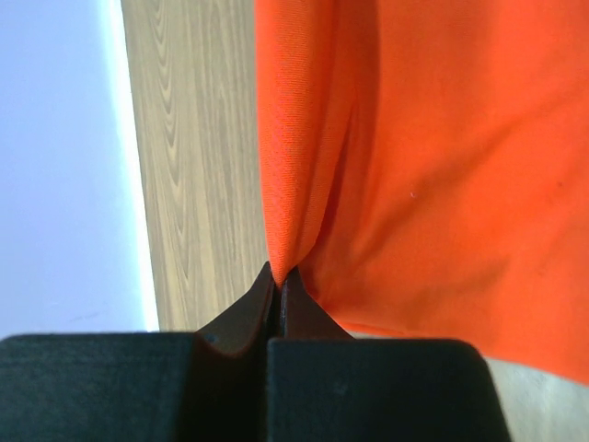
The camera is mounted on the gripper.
1. Which is nearer in depth, the spot at pixel (569, 35) or the spot at pixel (214, 108)?
the spot at pixel (569, 35)
2. Taking depth into account, what's the distance between the spot at pixel (166, 76) and the spot at pixel (202, 174)?
about 97 millimetres
3. What's the depth of the spot at pixel (202, 174) in this frame?
about 311 millimetres
4. How far is the spot at pixel (166, 76) from me, looking through this camera?
about 321 millimetres
5. which of the spot at pixel (290, 159) and the spot at pixel (28, 293) does the camera see from farther away
the spot at pixel (28, 293)
6. What's the z-distance of the spot at pixel (23, 94) from the camera?
about 318 millimetres
